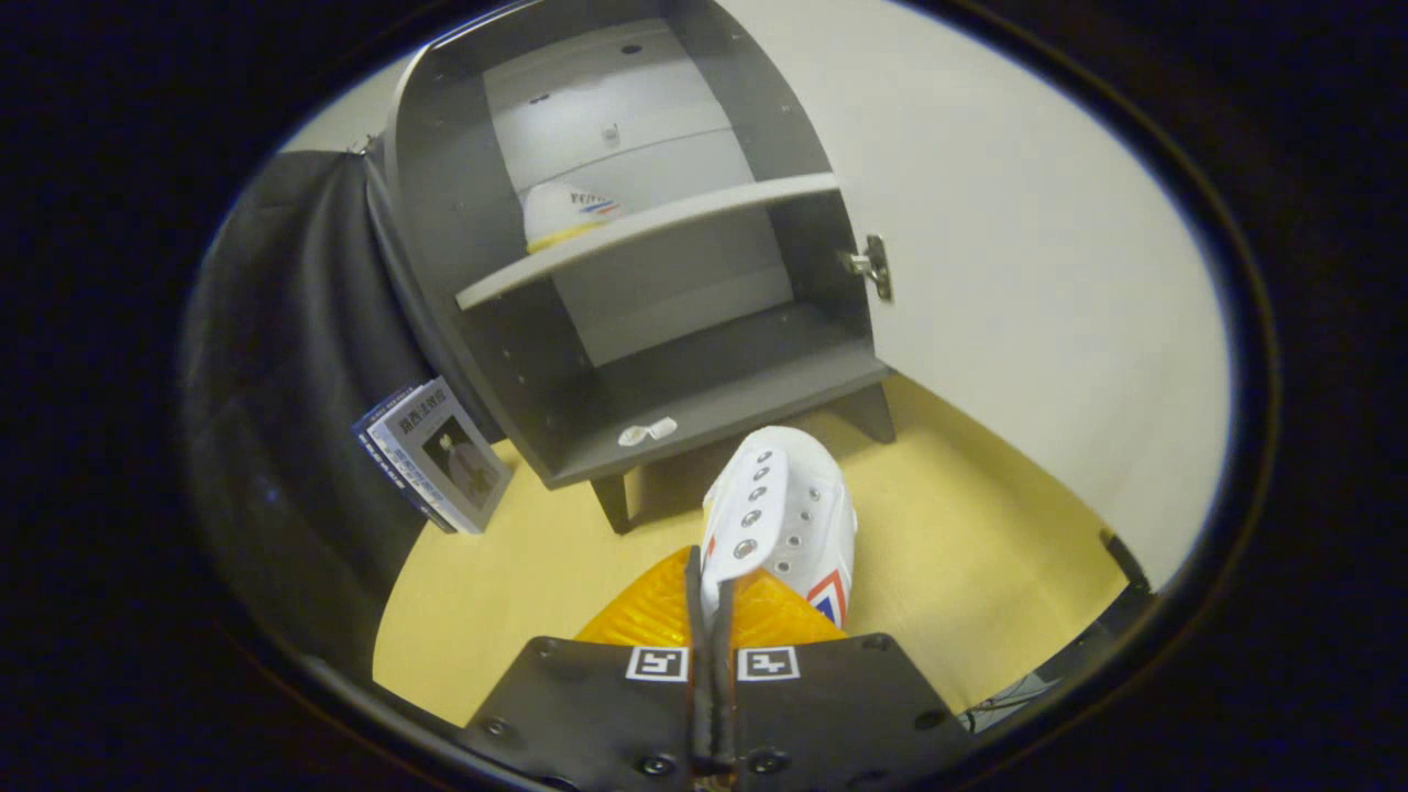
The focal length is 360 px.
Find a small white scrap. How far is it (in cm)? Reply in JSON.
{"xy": [641, 432], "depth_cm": 32.7}
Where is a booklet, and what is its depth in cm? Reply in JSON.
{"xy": [435, 453], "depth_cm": 40.4}
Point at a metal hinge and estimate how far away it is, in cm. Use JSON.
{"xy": [871, 264], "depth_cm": 25.7}
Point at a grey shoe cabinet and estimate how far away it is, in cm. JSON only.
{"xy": [462, 253], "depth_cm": 23.6}
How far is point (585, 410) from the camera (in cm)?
41.1
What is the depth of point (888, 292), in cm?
25.7
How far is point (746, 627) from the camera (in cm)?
8.9
